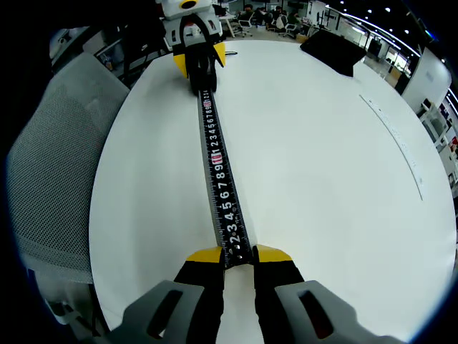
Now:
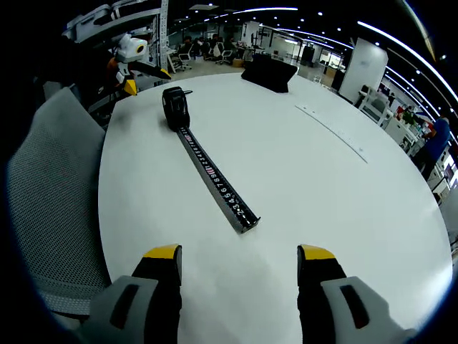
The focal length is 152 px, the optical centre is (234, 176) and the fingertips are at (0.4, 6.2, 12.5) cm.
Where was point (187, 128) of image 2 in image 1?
[212, 92]
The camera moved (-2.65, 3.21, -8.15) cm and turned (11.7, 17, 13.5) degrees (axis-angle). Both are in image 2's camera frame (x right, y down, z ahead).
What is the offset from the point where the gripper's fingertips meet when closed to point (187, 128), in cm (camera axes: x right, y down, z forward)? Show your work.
In image 1: (212, 92)
Lens distortion: large, but it mostly cancels out here
Corrected for the turn = (212, 92) rotated by (-11.7, -17, -13.5) degrees = (150, 135)
Disparity in x = 150 - 187 = -37 px
Pixels from centre = 150 - 234 = -84 px
Depth = (focal length * move right - pixels from centre * move ahead) / disparity = (152 * (-2.65) - (-84) * (-8.15)) / (-37) = (-402.8 - 684.6) / (-37) = -1087.4 / (-37) = 29.4 cm
Right of the camera ≈ -9.7 cm
Down from the camera ≈ -9.9 cm
From the fingertips = (right, down, depth) - fingertips = (-9.7, -9.9, 29.4) - (0.4, 6.2, 12.5) = (-10.1, -16.1, 16.9) cm
Between the fingers? no
